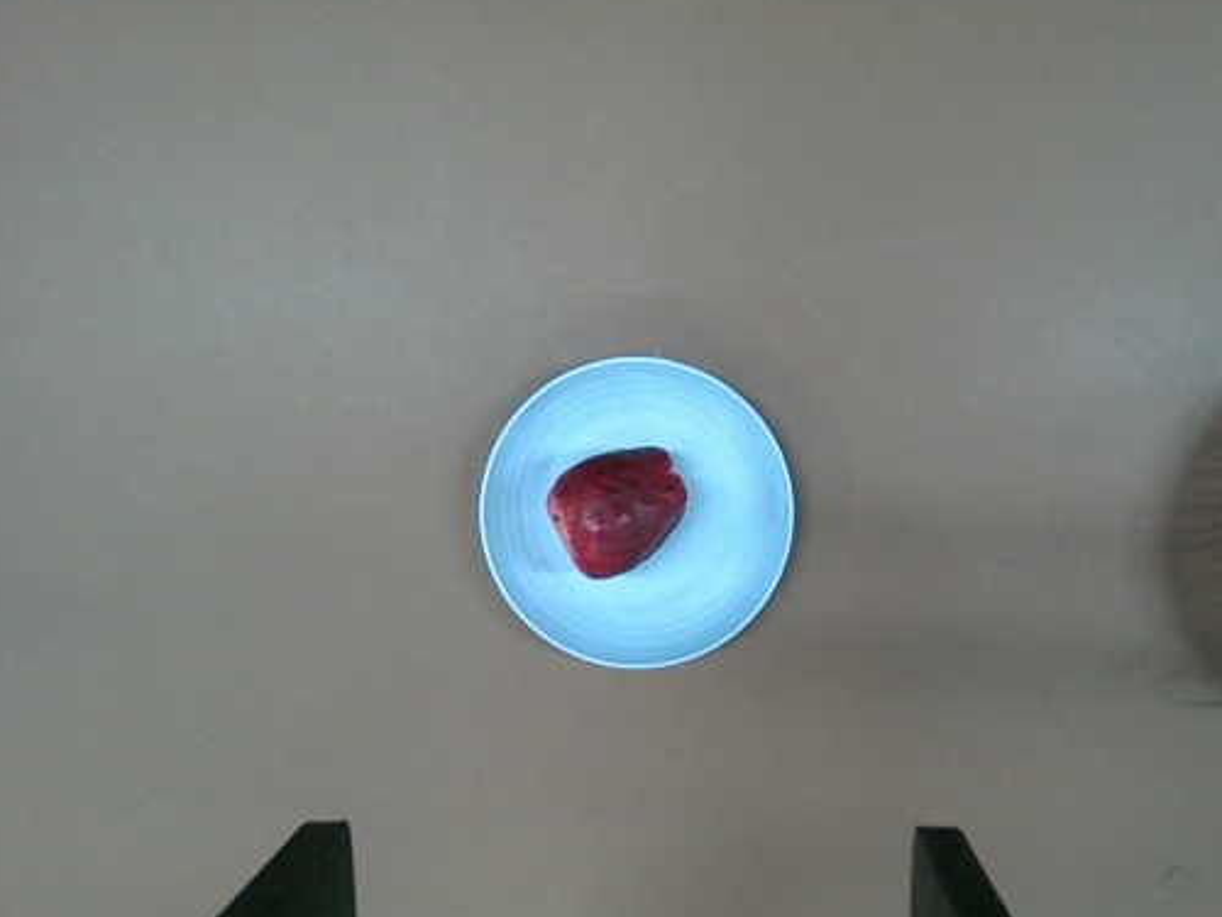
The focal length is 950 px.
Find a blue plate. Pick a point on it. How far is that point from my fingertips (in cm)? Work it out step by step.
Where the fingertips would meet: at (632, 882), depth ≈ 16.4 cm
Blue plate: at (709, 580), depth ≈ 62.3 cm
Ahead = object depth − fingertip depth = 62.3 − 16.4 = 45.9 cm
Right of the fingertips ≈ 2.2 cm
Down from the fingertips ≈ -2.5 cm
Distance = √(ahead² + right² + down²) = √(45.9² + 2.2² + (-2.5)²) = 46.0 cm
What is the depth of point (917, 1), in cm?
58.7
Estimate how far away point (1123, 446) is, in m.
0.629
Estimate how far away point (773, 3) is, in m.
0.585
